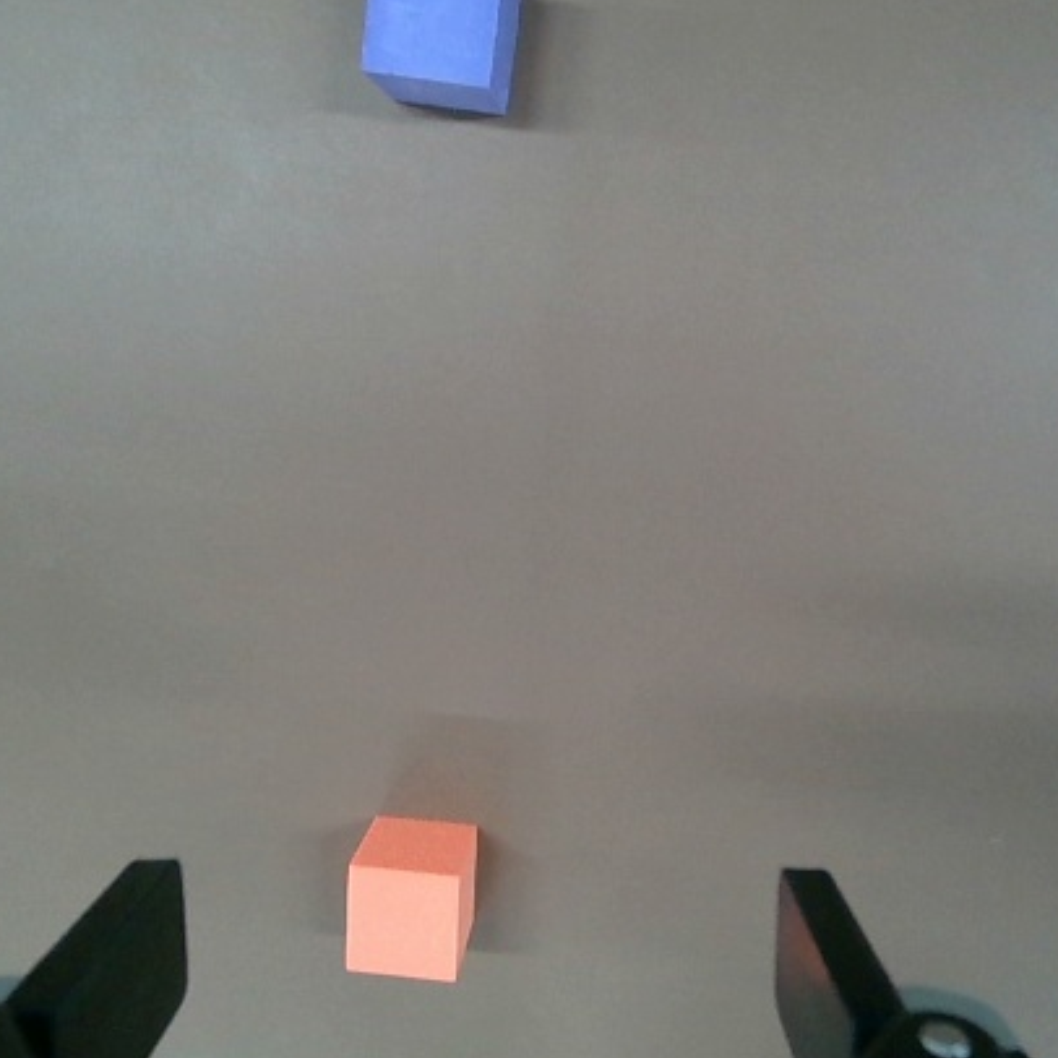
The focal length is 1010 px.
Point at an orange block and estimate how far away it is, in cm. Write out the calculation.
Position in the image: (413, 866)
Opposite edges: (403, 974), (418, 819)
Size in pixels = sqrt((418 - 403)^2 + (974 - 819)^2) = 156 px
Physical size: about 8.3 cm
Depth = focal length * physical size / size in pixels = 1010 * 8.3 / 156 = 53.7 cm
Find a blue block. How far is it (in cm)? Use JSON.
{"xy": [441, 6], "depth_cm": 44.4}
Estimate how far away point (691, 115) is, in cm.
50.4
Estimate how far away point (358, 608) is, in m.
0.56
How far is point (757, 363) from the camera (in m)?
0.52
